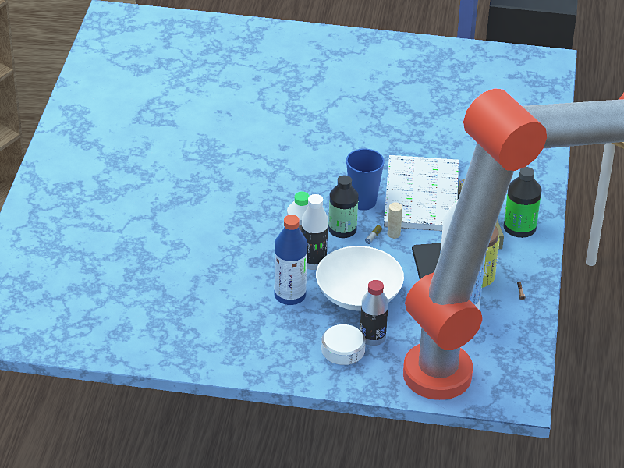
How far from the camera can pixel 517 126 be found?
10.145 feet

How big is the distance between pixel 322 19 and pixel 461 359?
2561 mm

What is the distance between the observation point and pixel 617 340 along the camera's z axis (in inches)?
187.87

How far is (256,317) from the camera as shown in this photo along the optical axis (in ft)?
11.843

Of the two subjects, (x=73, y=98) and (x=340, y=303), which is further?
(x=73, y=98)

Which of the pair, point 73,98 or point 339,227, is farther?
point 73,98

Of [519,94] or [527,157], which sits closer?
[527,157]

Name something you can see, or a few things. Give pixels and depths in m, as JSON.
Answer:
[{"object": "bottle", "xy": [343, 208], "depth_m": 3.740}, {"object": "cup", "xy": [365, 175], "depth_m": 3.786}]

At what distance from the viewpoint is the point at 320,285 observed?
11.928ft

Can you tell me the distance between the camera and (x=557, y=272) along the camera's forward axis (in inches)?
146.75

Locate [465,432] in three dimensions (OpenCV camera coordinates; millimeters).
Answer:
(380, 493, 4515)

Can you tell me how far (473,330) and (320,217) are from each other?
17.36 inches

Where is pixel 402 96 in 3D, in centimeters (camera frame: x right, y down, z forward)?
(20.6, -31.5, 416.8)

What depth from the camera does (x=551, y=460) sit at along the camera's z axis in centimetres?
445.1

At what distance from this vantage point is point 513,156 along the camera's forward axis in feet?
10.269

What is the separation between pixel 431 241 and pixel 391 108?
461 mm

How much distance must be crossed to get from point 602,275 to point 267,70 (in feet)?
4.118

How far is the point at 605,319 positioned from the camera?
483.1 cm
